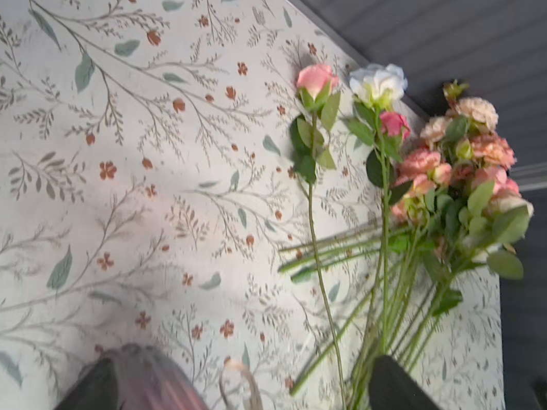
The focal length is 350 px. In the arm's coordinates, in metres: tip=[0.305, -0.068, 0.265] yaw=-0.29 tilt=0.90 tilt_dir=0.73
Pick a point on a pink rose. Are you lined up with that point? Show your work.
Pink rose: pixel (317, 75)
Going straight down, the gripper lands at: (77, 313)
Gap right in the image ≈ 0.259 m
Gap up in the image ≈ 0.272 m
Image right, in the arm's axes = (cos(yaw), sin(yaw)) = (cos(-0.29), sin(-0.29)) = (0.958, -0.286)
Image up, in the arm's axes = (-sin(yaw), cos(yaw)) = (0.286, 0.958)
Move = gap right × image right + gap up × image up = 0.259 × (0.958, -0.286) + 0.272 × (0.286, 0.958) = (0.326, 0.187) m
Target = tip + move = (0.305, -0.068) + (0.326, 0.187) = (0.631, 0.119) m
Distance to move = √(0.326² + 0.187²) = 0.376 m
Lined up (within 0.02 m)? 0.376 ≥ 0.02, so no
